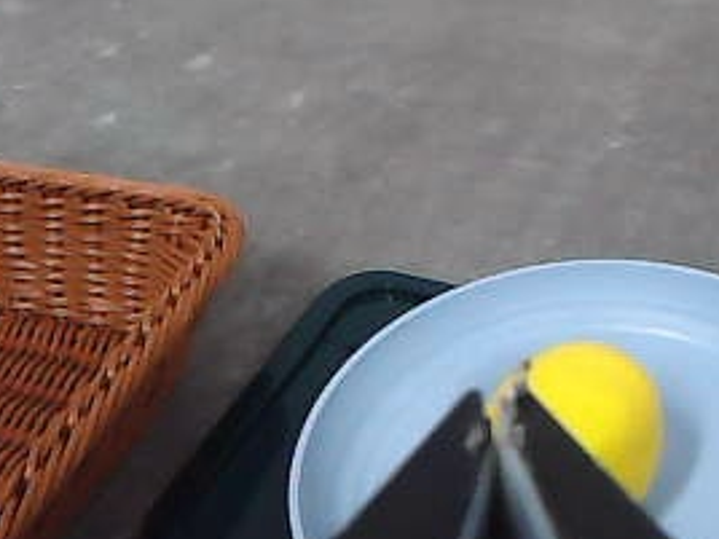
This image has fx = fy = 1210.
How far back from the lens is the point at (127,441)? 45.3 centimetres
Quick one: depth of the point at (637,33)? 66.2 centimetres
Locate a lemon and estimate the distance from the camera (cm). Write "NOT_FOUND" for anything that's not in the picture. (604,406), 36.8 centimetres
